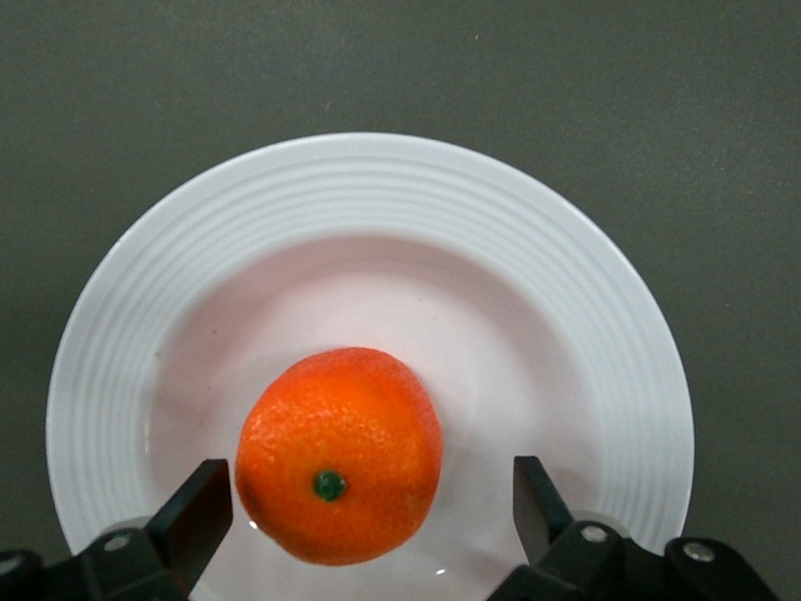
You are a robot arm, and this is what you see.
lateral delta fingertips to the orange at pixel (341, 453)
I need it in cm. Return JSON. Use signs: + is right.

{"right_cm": -0.7}

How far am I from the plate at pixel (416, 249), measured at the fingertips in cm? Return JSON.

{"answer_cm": 8.2}

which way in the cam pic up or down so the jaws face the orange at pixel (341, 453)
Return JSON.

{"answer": "up"}

